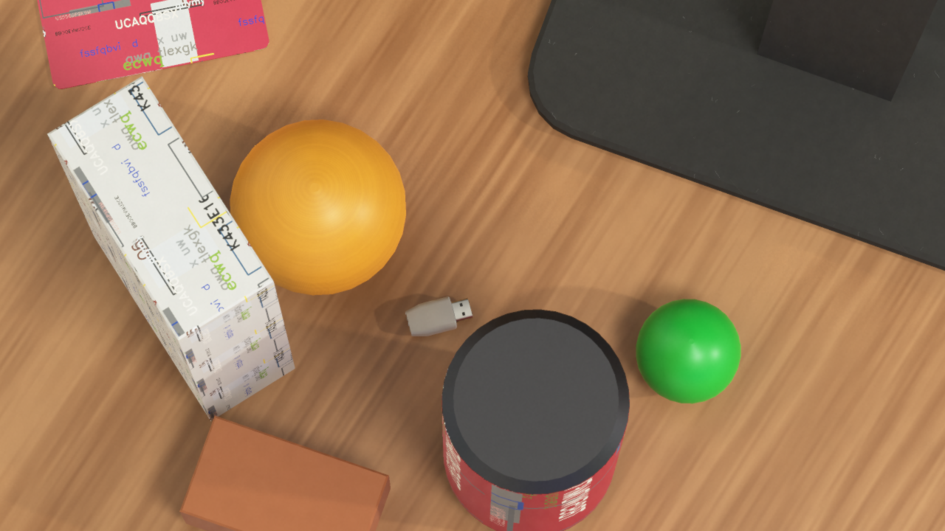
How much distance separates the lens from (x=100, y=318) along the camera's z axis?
141.7 cm

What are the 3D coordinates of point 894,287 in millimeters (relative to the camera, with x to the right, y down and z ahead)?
(163, 9, 1420)

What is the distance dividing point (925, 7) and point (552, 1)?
0.615 ft

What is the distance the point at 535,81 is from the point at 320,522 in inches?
7.69

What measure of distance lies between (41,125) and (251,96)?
0.082 metres

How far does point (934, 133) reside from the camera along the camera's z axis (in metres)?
1.423

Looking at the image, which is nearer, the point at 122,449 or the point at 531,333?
the point at 531,333

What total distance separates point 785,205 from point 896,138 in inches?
2.00

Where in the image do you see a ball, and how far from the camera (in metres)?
(688, 351), 1.375 metres

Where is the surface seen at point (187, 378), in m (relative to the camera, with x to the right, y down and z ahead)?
(-0.107, 0.043, 1.379)

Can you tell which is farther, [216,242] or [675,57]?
[675,57]

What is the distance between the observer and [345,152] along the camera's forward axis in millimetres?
1368

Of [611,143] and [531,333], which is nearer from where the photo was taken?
[531,333]

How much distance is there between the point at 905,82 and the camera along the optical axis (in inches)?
56.17

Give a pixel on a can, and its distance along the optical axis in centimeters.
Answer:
(533, 421), 128.5 centimeters

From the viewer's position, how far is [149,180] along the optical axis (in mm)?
1256

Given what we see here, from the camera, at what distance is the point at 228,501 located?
1367 millimetres

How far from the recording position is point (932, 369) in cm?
141.4

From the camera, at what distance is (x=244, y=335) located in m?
1.301
